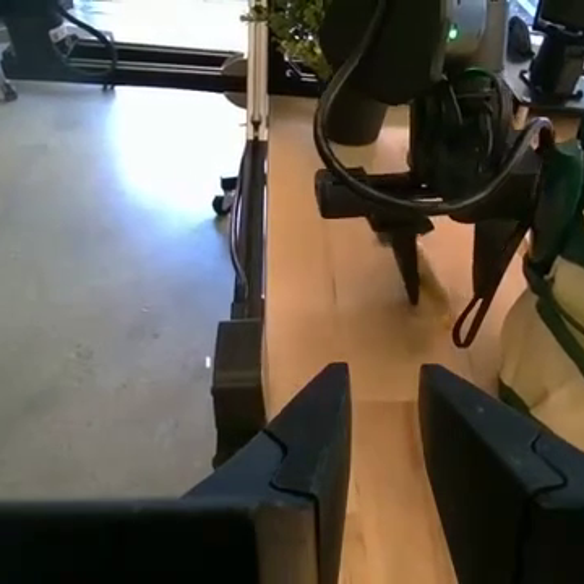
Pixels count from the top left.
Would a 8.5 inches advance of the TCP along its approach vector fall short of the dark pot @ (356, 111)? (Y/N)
Y

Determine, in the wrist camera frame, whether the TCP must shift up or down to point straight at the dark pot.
up

